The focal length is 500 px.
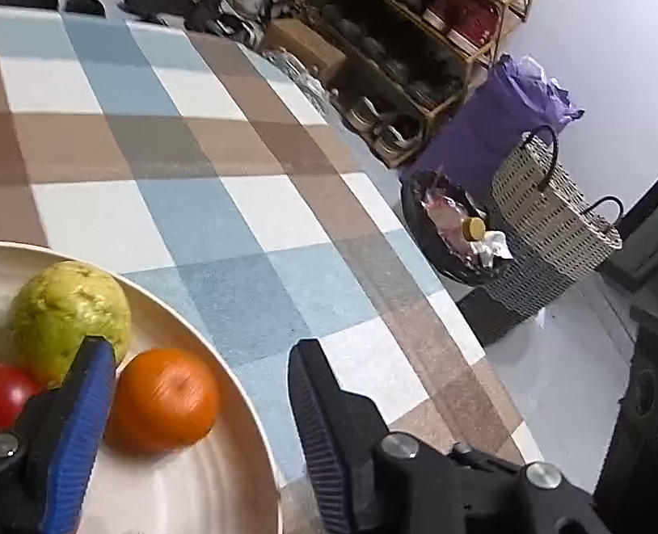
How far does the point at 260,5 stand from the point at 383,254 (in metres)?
2.112

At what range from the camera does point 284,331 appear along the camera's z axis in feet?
1.069

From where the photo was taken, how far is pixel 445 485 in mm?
75

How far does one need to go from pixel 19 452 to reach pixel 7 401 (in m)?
0.103

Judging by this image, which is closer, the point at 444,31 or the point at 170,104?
the point at 170,104

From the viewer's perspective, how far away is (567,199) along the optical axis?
1.169m

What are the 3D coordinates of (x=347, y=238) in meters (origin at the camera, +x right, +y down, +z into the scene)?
(0.016, -0.024, 0.434)

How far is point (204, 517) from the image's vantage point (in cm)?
20.7

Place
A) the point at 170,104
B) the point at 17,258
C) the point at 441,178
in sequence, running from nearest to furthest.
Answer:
1. the point at 17,258
2. the point at 170,104
3. the point at 441,178

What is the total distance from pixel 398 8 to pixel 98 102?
1.645m

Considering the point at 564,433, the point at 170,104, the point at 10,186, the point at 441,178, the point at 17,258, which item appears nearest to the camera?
the point at 17,258

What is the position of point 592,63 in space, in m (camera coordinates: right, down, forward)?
(1.085, -0.737, 1.645)

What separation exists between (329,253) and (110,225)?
0.591 feet

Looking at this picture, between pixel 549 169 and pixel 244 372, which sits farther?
pixel 549 169

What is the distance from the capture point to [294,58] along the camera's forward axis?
161.4cm

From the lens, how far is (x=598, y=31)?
1.592 m

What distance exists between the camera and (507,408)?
1.418 feet

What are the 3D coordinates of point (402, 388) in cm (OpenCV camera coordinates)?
(5.7, 8.9, 36.2)

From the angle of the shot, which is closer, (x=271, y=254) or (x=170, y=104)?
(x=271, y=254)

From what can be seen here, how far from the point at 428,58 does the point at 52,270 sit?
6.168ft

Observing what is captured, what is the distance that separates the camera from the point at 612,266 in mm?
2641

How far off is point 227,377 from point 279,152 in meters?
0.276

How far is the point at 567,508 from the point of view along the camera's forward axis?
7.0 cm
